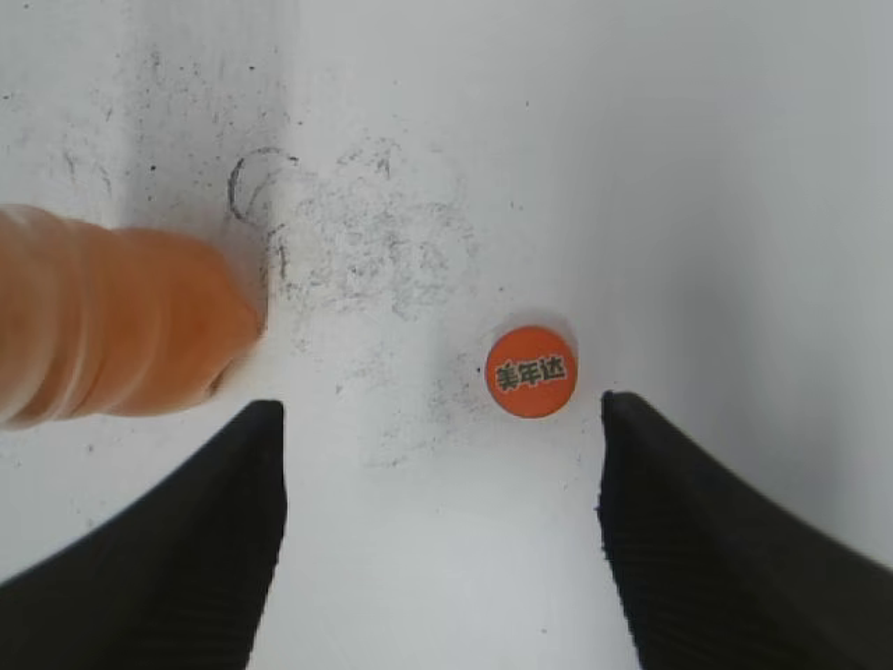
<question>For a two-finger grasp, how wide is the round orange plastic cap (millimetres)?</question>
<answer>28</answer>
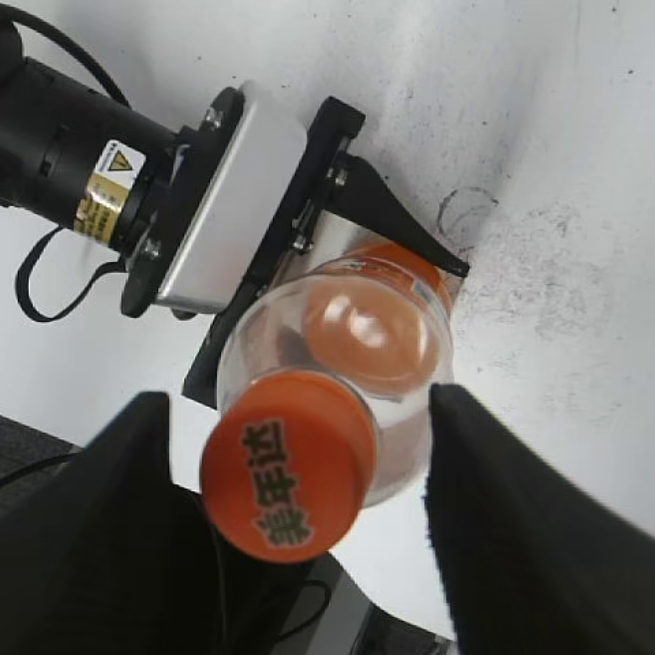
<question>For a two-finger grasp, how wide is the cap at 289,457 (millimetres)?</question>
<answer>26</answer>
